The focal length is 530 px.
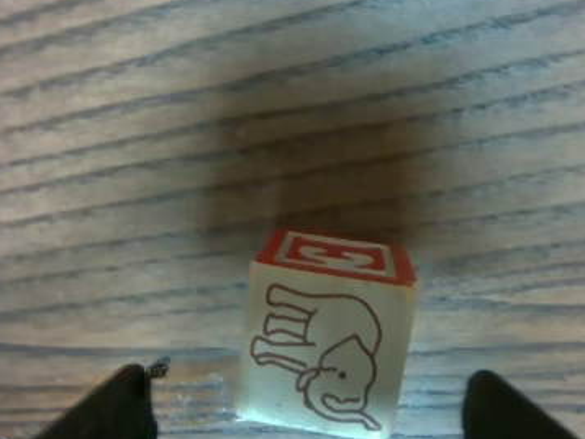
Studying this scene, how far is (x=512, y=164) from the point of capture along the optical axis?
11.2 cm

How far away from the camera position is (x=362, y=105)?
114 millimetres

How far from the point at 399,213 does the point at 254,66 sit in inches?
1.78

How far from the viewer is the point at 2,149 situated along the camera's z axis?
4.98 inches

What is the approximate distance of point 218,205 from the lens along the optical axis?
123 millimetres

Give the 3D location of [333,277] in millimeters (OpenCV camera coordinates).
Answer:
(7, 10, 93)

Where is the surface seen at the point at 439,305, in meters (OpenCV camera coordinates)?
(0.034, 0.020, 0.121)

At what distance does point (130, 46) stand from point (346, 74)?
0.048 meters

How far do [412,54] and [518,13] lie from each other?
2.3 cm

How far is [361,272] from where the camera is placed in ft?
0.316

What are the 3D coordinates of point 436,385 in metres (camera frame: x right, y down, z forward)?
(0.035, 0.040, 0.126)

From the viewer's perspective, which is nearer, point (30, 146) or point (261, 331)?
point (261, 331)

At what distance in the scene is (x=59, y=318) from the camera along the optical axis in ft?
0.442

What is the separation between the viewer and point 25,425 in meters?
0.143

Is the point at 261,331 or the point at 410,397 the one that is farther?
the point at 410,397

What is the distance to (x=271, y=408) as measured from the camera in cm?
9.9

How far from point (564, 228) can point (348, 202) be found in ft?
0.158

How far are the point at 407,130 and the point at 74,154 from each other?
0.076 metres

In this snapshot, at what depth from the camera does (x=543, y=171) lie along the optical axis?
11.2 centimetres

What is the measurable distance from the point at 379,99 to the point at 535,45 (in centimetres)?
3.4

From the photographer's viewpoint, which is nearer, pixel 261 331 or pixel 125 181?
pixel 261 331
